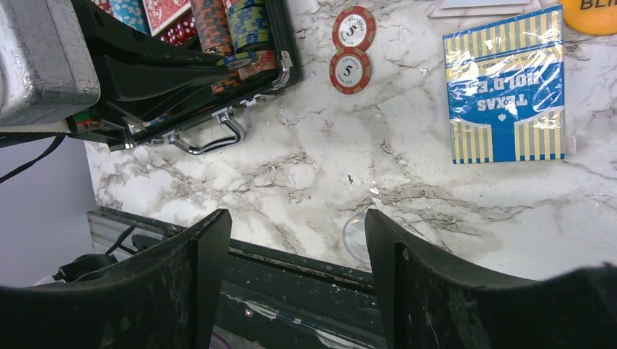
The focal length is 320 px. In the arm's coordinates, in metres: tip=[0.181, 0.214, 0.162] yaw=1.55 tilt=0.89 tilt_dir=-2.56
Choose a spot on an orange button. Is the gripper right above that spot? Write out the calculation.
Orange button: pixel (592, 22)
Spot straight below the gripper: (406, 171)
Gap right in the picture: about 0.109 m
Gap up in the picture: about 0.100 m
Picture right, in the arm's axes = (cos(yaw), sin(yaw)) = (cos(1.55), sin(1.55)) = (0.021, 1.000)
Picture up, in the arm's axes = (-sin(yaw), cos(yaw)) = (-1.000, 0.021)
Move = gap right * picture right + gap up * picture up = 0.109 * (0.021, 1.000) + 0.100 * (-1.000, 0.021) = (-0.098, 0.111) m
New position = tip + move = (0.181, 0.214) + (-0.098, 0.111) = (0.083, 0.325) m
Distance to move = sqrt((-0.098)^2 + 0.111^2) = 0.148 m
Lined up (within 0.02 m)? 0.148 >= 0.02, so no
